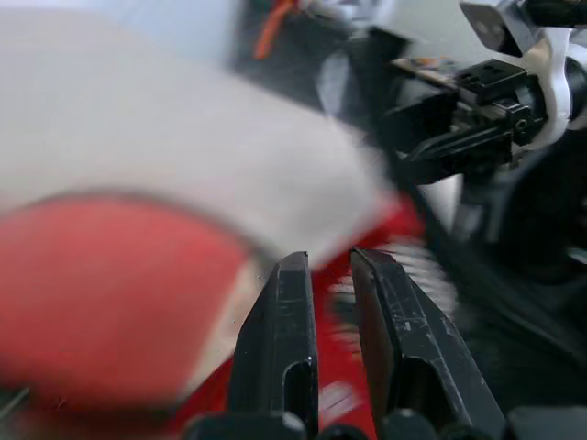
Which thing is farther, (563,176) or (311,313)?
(563,176)

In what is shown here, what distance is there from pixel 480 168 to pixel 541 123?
4.1cm

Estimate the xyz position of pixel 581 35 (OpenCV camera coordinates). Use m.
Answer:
(0.166, -0.108, 0.204)

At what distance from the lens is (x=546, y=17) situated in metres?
0.180

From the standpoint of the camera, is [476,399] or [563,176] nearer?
[476,399]

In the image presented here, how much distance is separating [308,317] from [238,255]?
0.195 metres

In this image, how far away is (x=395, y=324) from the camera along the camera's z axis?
0.067 meters

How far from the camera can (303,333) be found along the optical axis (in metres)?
0.064

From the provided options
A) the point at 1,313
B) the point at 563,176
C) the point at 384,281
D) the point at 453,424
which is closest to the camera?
the point at 453,424

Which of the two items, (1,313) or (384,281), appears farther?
(1,313)

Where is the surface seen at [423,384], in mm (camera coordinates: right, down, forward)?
(23, 28, 62)

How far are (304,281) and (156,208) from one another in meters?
0.224

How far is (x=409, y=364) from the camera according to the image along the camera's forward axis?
6.2 centimetres

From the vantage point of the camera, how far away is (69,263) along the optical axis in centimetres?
21.0

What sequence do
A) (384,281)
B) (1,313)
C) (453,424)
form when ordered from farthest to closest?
(1,313) → (384,281) → (453,424)

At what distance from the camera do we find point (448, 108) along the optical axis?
23.7 cm

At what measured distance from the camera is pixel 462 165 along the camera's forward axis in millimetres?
213

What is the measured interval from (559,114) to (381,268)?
0.627ft

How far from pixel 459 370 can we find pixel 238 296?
17.9 centimetres

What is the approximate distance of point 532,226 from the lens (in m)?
0.869

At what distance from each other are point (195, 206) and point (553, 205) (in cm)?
88.1

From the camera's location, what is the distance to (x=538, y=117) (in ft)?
0.669

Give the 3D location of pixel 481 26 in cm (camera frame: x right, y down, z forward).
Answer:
(11.1, -11.6, 20.9)
